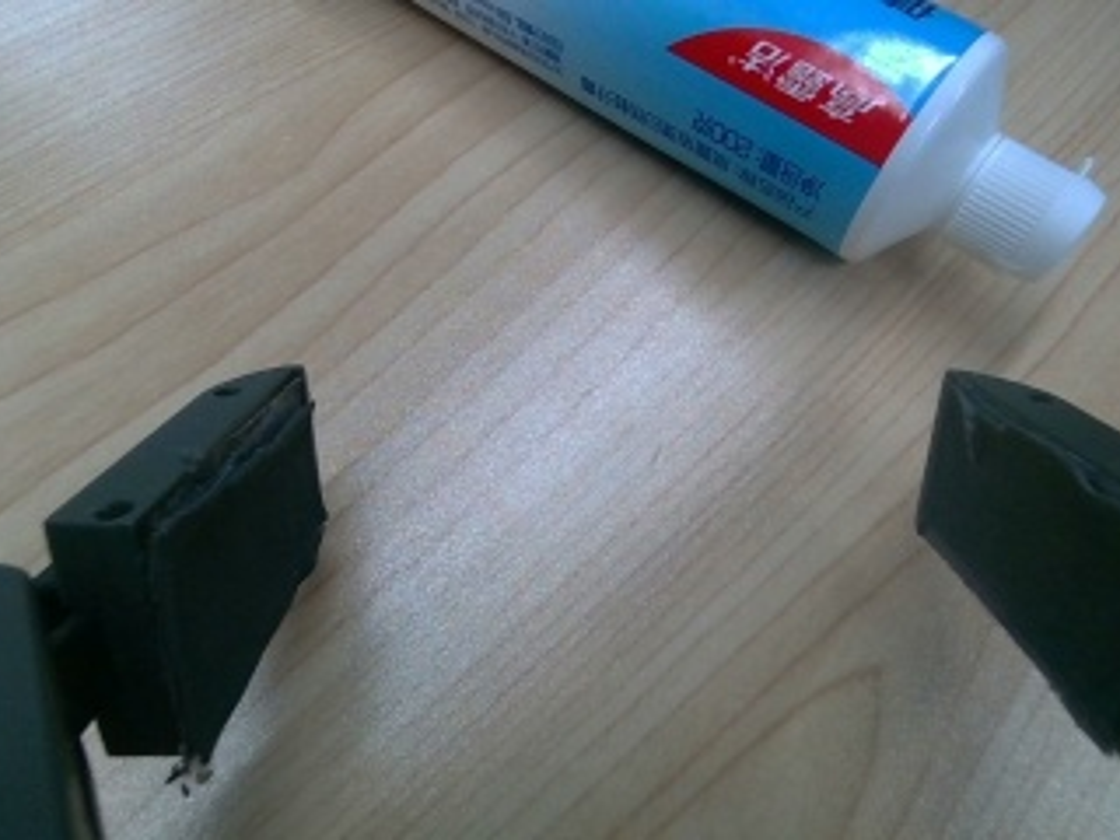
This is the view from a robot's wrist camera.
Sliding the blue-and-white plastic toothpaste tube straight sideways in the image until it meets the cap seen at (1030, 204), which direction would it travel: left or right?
right

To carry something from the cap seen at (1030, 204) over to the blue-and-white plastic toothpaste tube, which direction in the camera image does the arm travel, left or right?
left

